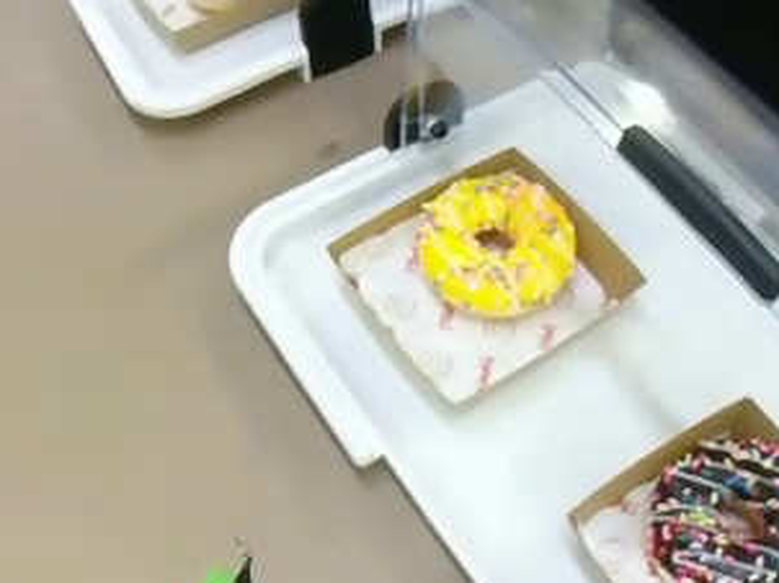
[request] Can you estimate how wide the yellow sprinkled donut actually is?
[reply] Approximately 92 millimetres
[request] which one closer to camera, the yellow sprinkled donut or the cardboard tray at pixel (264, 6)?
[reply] The yellow sprinkled donut
